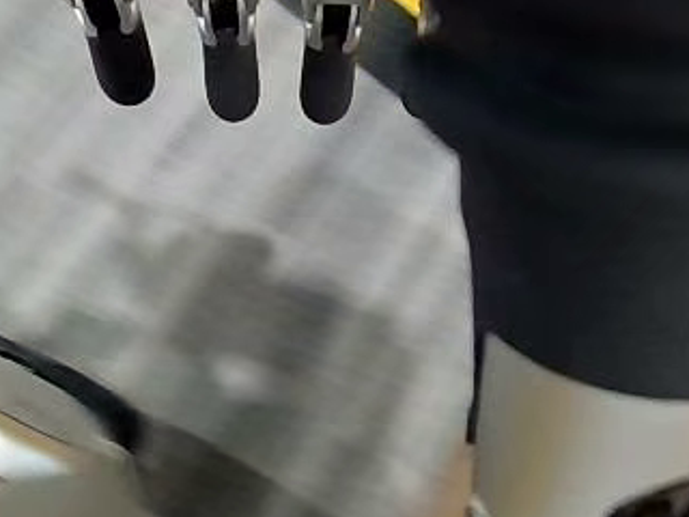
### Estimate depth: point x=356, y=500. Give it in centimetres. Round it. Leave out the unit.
50

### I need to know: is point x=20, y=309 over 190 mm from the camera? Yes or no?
Yes.

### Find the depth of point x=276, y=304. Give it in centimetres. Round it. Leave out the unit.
53

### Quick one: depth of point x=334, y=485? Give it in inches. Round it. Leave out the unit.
20

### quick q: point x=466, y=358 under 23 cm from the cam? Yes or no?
No.

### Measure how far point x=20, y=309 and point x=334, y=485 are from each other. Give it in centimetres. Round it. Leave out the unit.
27

